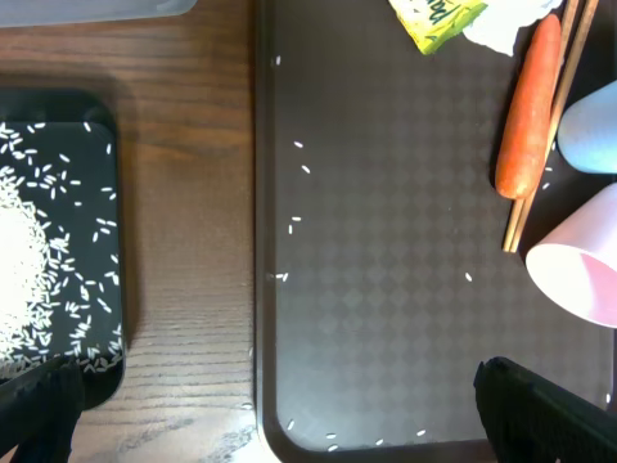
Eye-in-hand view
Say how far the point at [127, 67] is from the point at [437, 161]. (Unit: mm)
About 227mm
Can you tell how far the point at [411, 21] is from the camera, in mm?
About 302mm
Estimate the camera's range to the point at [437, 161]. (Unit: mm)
About 312mm
